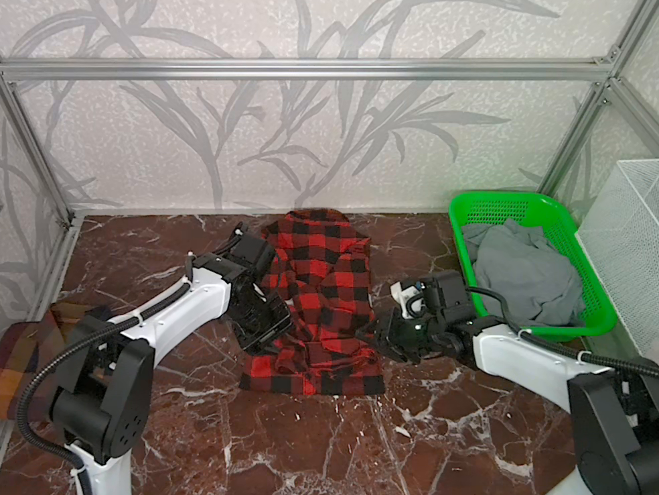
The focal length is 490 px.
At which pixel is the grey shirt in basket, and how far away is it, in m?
(522, 272), 1.064 m
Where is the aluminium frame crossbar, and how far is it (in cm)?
(14, 72), 96.0 cm
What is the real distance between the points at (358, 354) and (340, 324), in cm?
9.5
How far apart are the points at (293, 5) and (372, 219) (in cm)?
54.0
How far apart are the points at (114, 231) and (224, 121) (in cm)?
39.1
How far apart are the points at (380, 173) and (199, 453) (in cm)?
75.6
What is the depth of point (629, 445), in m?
0.464
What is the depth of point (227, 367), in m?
0.978
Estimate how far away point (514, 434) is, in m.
0.896
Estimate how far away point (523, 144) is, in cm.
114.6
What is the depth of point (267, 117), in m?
1.089
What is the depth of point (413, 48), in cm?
97.0
